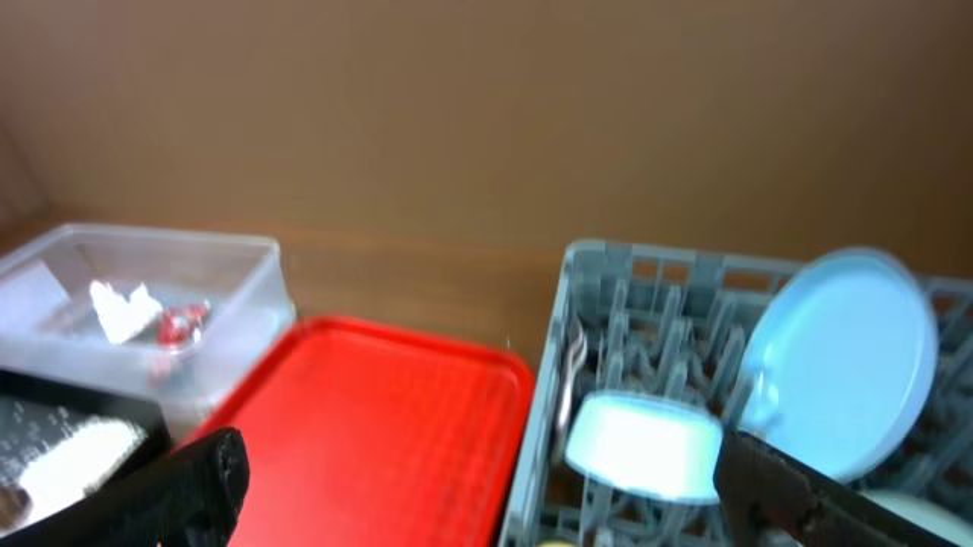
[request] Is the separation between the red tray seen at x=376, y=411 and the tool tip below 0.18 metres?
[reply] no
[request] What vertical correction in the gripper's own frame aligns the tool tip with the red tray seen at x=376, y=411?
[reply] down by 0.261 metres
